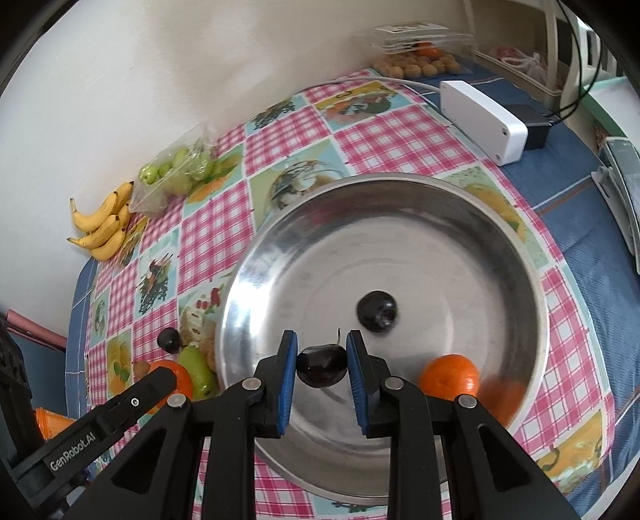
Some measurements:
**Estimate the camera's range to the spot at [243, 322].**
Maybe 0.194 m.

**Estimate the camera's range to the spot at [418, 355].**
Maybe 0.152 m.

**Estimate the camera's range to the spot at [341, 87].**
Maybe 0.323 m.

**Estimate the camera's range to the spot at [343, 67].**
Maybe 0.333 m.

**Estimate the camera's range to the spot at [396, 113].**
Maybe 0.247 m.

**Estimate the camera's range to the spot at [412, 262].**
Maybe 0.178 m.

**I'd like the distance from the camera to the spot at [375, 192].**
Around 0.186 m.

